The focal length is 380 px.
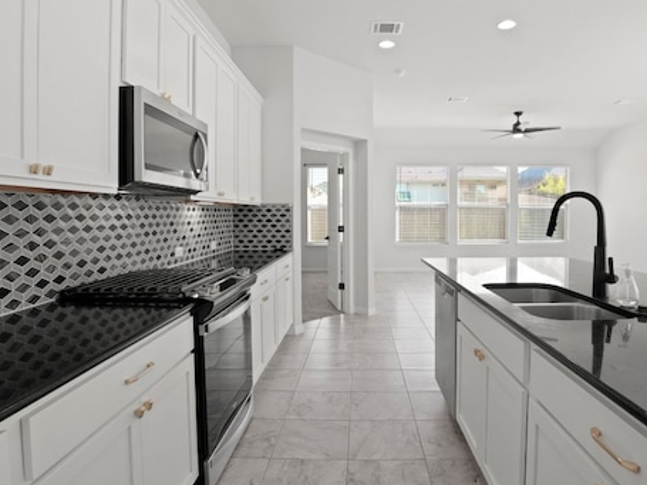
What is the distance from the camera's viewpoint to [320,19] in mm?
3355

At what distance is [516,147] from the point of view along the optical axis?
8.12m

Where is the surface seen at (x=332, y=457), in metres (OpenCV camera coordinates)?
(0.06, 1.16, 2.11)

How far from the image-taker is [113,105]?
1696 millimetres

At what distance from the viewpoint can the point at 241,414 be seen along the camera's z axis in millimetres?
2253

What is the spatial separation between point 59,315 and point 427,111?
605cm

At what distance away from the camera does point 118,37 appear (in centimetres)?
171

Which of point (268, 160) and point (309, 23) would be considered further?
point (268, 160)

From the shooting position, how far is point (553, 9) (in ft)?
9.70

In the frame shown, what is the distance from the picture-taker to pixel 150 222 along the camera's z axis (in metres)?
2.62

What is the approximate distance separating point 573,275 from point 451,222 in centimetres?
627

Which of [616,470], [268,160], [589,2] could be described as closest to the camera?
[616,470]

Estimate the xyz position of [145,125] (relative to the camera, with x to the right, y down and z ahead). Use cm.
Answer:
(-82, -55, 183)

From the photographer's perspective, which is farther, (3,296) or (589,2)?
(589,2)

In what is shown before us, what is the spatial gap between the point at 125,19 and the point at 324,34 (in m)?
2.38

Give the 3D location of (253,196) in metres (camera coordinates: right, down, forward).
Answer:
(-0.66, -0.45, 3.75)

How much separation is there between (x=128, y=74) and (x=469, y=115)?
611cm

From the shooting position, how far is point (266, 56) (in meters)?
4.01

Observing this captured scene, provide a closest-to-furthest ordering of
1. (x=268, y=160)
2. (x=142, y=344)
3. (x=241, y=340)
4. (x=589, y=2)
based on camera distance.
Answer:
(x=142, y=344) < (x=241, y=340) < (x=589, y=2) < (x=268, y=160)

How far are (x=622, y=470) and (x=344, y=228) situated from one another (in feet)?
14.0

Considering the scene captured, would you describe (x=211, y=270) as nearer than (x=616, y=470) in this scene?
No

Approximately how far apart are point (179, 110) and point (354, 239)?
10.3 feet

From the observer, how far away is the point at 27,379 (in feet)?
3.30
